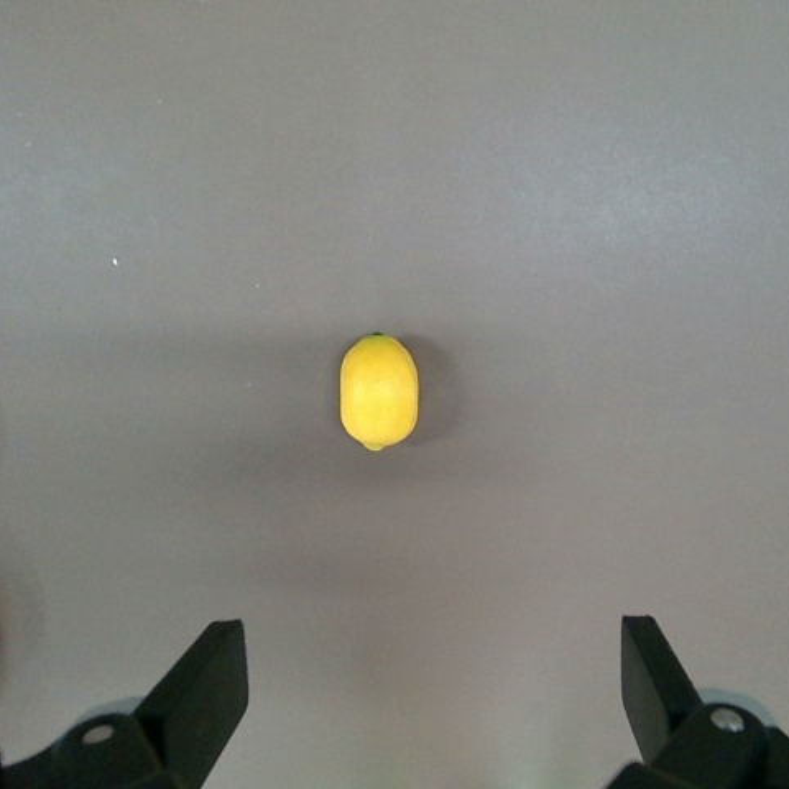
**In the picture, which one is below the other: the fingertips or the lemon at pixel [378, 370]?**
The fingertips

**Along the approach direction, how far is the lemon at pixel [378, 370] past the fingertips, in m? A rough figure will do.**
0.31 m

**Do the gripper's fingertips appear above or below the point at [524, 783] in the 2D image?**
Above

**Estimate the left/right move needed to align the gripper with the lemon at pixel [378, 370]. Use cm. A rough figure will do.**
Left by 6 cm

